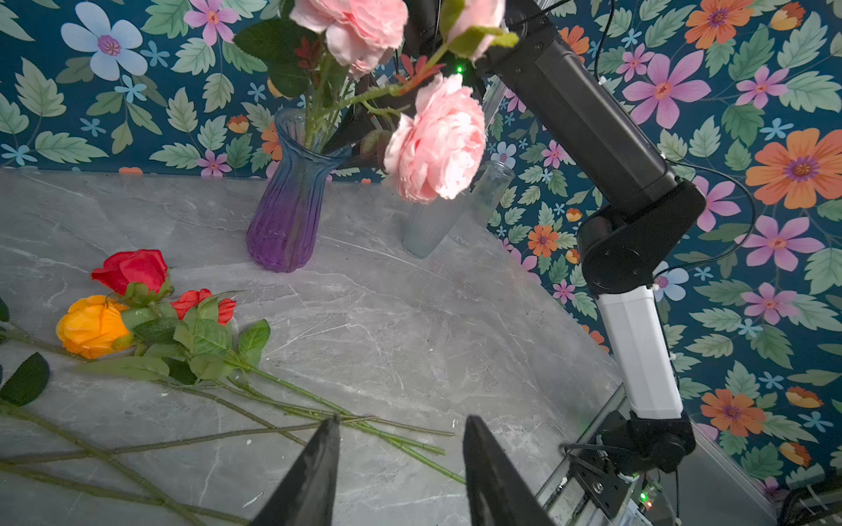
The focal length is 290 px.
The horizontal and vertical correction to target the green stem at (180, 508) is twenty centimetres to the left and twenty-two centimetres down.
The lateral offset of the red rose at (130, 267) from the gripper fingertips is twenty-eight centimetres to the left.
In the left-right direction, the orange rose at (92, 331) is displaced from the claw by thirty-one centimetres to the left.
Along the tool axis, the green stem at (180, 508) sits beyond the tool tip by nine centimetres.
